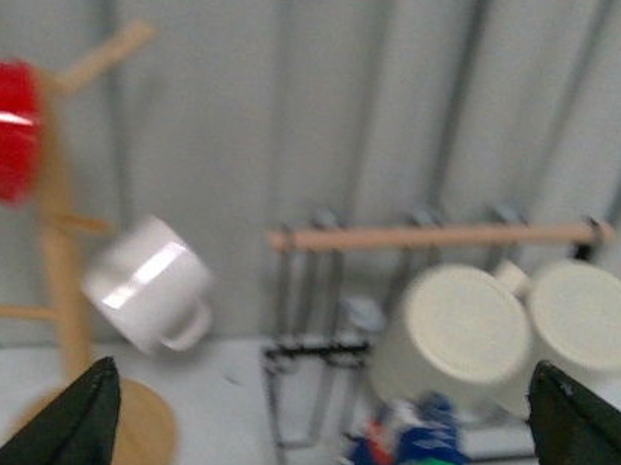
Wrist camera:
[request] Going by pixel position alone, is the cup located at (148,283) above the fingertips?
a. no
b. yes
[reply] b
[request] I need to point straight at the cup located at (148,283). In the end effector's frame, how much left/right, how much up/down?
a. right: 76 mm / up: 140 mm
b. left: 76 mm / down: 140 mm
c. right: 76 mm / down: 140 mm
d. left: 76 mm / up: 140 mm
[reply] b
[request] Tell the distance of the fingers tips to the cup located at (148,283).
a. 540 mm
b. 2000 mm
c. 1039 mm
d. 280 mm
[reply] d
